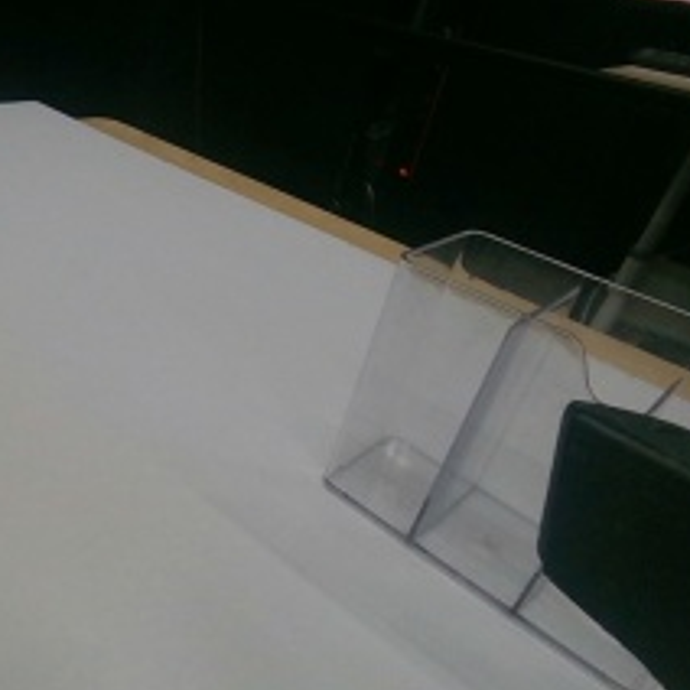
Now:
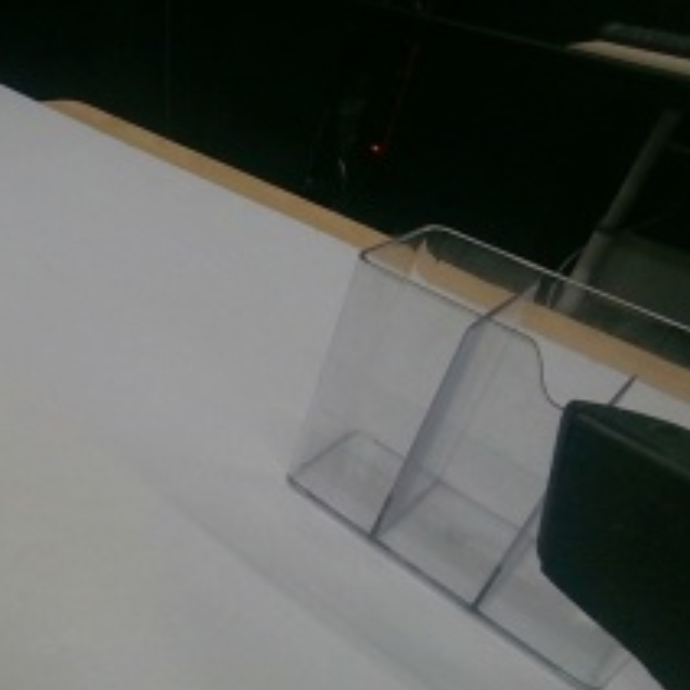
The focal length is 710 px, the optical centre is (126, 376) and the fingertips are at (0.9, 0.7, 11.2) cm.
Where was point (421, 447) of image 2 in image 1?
[458, 453]
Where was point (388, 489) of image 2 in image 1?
[425, 494]
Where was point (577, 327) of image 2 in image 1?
[613, 343]
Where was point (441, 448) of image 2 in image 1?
[477, 455]
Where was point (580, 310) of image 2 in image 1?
[619, 322]
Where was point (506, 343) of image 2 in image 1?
[546, 348]
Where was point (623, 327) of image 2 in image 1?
[665, 335]
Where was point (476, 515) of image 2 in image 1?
[513, 522]
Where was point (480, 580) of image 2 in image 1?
[519, 585]
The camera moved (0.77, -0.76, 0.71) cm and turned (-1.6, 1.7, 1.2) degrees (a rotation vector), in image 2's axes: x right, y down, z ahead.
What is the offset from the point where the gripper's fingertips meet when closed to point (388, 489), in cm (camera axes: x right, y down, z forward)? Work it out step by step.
Same point in image 1: (425, 494)
Lens distortion: small
With the camera's turn undone = (425, 494) rotated by (1.6, -1.7, -1.2) degrees = (401, 466)
Disparity in y = 466 - 489 = -23 px
Pixels from centre = 466 - 376 = 90 px
Depth = (focal length × move down - pixels from centre × move ahead) / disparity = (710 × (-0.76) - 90 × 0.71) / (-23) = (-539.6 - 63.9) / (-23) = -603.5 / (-23) = 26.2 cm
Right of the camera = (x - centre x) × depth / focal length = (388 - 126) × 26.2 / 710 = 9.7 cm
Down from the camera = (y - centre y) × depth / focal length = (489 - 376) × 26.2 / 710 = 4.2 cm
From the fingertips = (right, down, depth) - fingertips = (9.7, 4.2, 26.2) - (0.9, 0.7, 11.2) = (8.8, 3.5, 15.0) cm
Between the fingers? no
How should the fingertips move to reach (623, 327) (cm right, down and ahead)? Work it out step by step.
Same point in image 1: (665, 335)
Lens distortion: small
With the camera's turn undone = (665, 335) rotated by (1.6, -1.7, -1.2) degrees = (632, 305)
Disparity in y = 305 - 327 = -22 px
Pixels from centre = 305 - 376 = -71 px
Depth = (focal length × move down - pixels from centre × move ahead) / disparity = (710 × (-0.76) - (-71) × 0.71) / (-22) = (-539.6 - (-50.41)) / (-22) = -489.19 / (-22) = 22.2 cm
Right of the camera ≈ 15.7 cm
Down from the camera ≈ -1.6 cm
From the fingertips = (right, down, depth) - fingertips = (15.7, -1.6, 22.2) - (0.9, 0.7, 11.2) = (14.8, -2.3, 11.0) cm
Between the fingers? no
